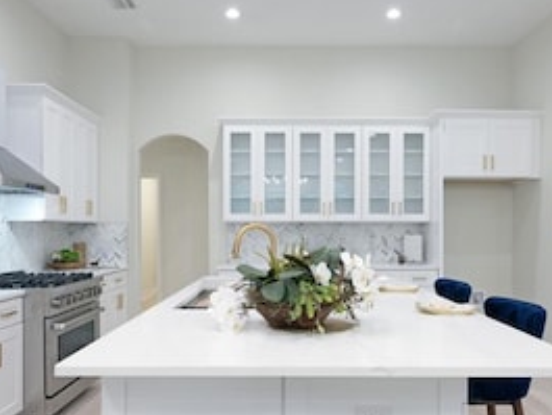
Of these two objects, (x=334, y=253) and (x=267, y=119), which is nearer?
(x=334, y=253)

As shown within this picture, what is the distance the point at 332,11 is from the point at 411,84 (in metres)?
1.40

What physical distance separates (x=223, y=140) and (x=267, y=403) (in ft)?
13.6

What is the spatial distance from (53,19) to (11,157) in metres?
2.18

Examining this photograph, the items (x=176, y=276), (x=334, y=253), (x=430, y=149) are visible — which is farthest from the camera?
(x=176, y=276)

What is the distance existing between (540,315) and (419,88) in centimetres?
415

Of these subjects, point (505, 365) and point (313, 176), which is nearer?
point (505, 365)

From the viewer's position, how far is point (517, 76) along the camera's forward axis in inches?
224

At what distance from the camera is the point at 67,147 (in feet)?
15.8

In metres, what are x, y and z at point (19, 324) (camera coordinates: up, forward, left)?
(-0.76, 3.46, 1.62)

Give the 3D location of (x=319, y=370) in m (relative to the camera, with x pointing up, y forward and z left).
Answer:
(-0.44, 1.40, -0.13)

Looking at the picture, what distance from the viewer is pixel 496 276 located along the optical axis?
18.9 feet

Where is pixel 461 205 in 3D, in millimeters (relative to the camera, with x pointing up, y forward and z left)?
(15, 5808, -2131)

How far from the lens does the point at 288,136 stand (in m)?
5.49

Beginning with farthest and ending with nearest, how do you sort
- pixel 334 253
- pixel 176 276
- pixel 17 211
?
pixel 176 276 > pixel 17 211 > pixel 334 253

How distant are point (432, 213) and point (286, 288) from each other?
12.9 feet

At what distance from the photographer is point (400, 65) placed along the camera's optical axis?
19.1ft

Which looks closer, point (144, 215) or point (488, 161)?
point (488, 161)

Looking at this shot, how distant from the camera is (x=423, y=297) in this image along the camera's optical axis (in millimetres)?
2877

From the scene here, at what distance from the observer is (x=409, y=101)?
582 cm

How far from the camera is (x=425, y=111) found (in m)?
5.78

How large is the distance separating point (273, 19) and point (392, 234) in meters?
2.55

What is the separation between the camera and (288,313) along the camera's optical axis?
183 centimetres
